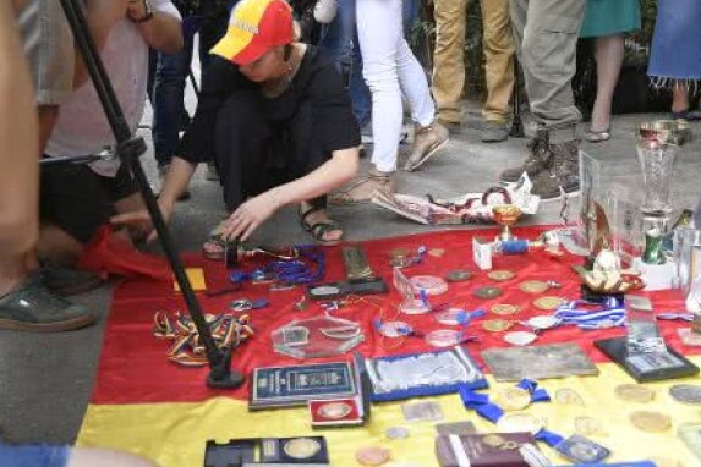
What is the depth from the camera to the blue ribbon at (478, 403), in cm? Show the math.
Edge pixels: (458, 390), (503, 416)
True size across the view: about 10.9 cm
Size in pixels = sqrt((503 - 458)^2 + (416 - 390)^2) = 52 px
Focal length: about 990 px
Distance from the camera = focal length * true size / size in pixels = 990 * 10.9 / 52 = 207.5 cm
